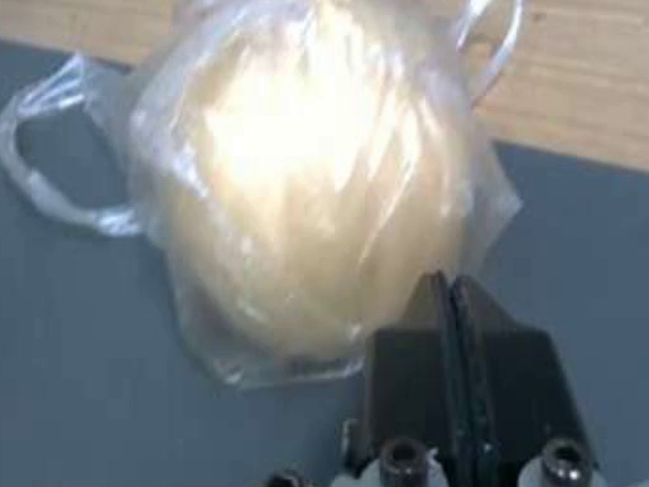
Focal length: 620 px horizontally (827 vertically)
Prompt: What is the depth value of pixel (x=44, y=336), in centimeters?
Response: 15.8 cm or so.

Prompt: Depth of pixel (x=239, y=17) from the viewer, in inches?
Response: 5.5 in or so.

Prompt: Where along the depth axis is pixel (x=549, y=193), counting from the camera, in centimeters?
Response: About 17.4 cm from the camera.

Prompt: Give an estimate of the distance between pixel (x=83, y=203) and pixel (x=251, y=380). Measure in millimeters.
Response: About 78 mm.

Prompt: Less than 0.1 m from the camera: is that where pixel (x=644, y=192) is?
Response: no

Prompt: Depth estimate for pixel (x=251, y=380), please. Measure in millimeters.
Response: The camera is 144 mm from pixel (x=251, y=380).

